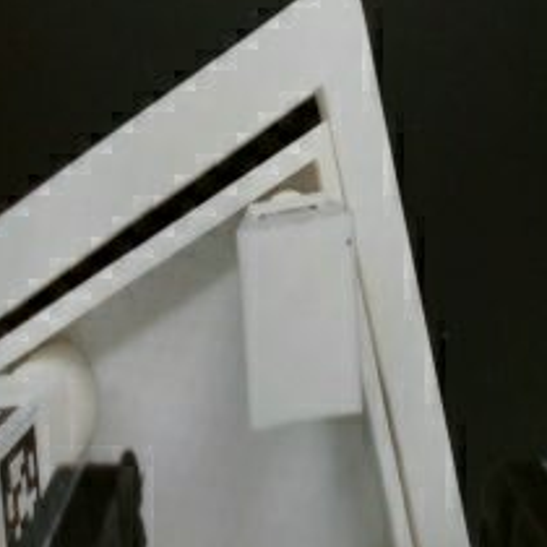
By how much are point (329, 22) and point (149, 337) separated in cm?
11.3

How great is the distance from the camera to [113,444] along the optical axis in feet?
0.654

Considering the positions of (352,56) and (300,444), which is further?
(300,444)

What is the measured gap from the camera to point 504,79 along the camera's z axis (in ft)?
0.625

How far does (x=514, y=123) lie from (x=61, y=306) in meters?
0.206

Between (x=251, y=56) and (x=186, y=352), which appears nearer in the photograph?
(x=251, y=56)

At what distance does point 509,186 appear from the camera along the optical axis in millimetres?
194

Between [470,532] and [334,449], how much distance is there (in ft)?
0.246

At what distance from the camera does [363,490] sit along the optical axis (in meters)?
0.204

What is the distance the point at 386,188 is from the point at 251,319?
0.270 feet

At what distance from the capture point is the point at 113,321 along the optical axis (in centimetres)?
19.4

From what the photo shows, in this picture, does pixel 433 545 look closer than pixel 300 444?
Yes

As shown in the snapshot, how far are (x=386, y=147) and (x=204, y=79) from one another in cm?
7.4

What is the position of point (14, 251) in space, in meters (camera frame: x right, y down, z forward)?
(-0.104, -0.005, 0.168)

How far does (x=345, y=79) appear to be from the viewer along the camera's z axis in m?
0.162

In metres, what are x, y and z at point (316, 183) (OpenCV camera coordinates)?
(0.018, -0.021, 0.173)

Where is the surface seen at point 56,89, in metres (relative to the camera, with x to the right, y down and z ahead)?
(-0.098, -0.046, 0.188)

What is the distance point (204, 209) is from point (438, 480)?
0.119 metres

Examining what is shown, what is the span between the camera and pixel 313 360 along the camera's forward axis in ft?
0.356

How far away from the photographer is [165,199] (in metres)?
0.166

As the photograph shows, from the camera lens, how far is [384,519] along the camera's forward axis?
20.3 centimetres
